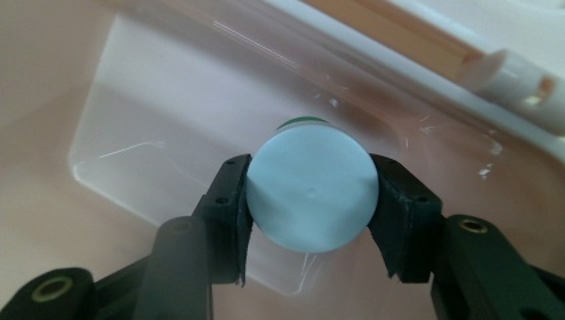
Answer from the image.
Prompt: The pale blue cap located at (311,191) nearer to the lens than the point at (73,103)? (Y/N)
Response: Y

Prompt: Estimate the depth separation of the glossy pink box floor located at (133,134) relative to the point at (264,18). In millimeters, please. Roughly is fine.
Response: 31 mm behind.

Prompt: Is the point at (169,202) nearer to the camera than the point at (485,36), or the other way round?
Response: It looks like the point at (485,36) is nearer.

